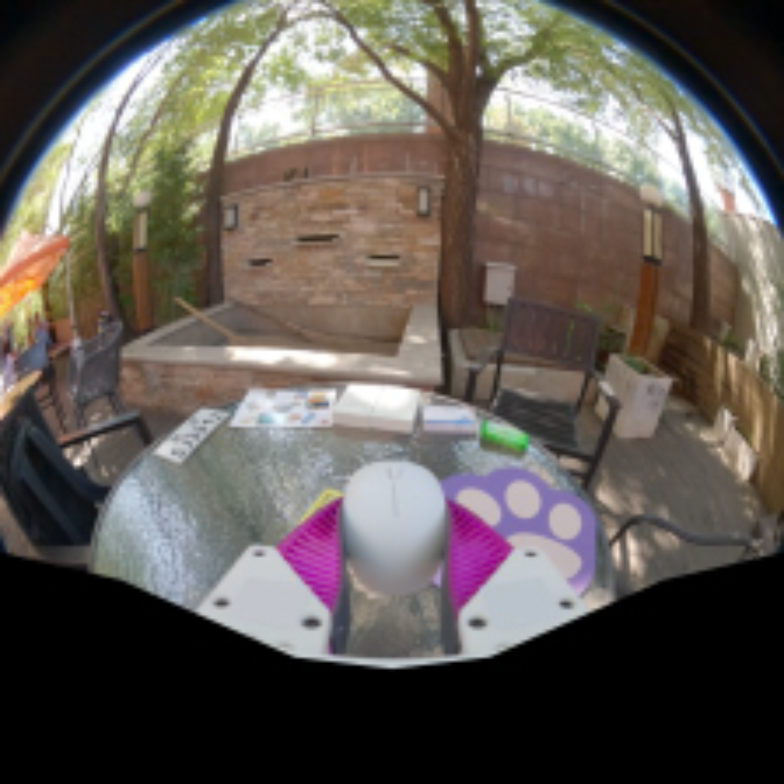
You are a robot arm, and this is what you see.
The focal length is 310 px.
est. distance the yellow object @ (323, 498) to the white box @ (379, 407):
230 millimeters.
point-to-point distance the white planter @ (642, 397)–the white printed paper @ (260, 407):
2292 millimeters.
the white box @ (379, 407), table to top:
31 millimeters.
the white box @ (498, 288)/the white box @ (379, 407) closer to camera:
The white box @ (379, 407).
